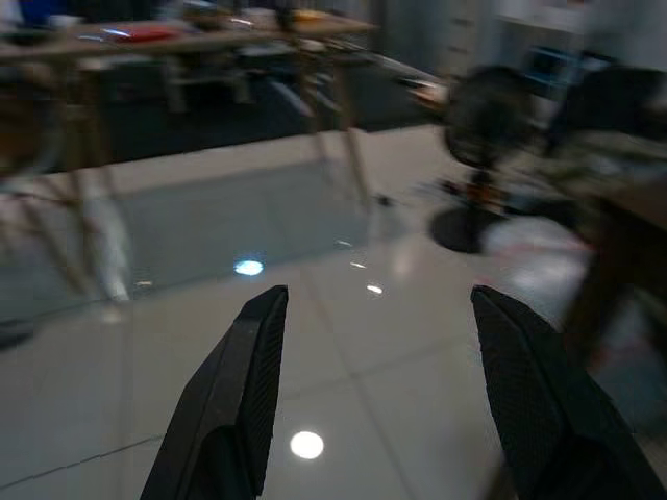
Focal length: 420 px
Question: how far away is the spot at pixel x=341, y=441 from the camera in this shot
Answer in millimeters. A rough figure will do. Answer in a sentence.
Answer: The camera's distance to the spot at pixel x=341, y=441 comes out to 923mm.

Question: Depth of the spot at pixel x=641, y=458 from the viewer? Answer in millimeters. A rough figure will do. Answer in a sentence.
Answer: As far as I can tell, the spot at pixel x=641, y=458 is 68mm from the camera.

Question: How much extra depth does the spot at pixel x=532, y=238 have over the spot at pixel x=560, y=273? Answer in millimeters. A rough figure will do. Answer in a sentence.
Answer: Compared with the spot at pixel x=560, y=273, the spot at pixel x=532, y=238 is farther from the lens by 175mm.

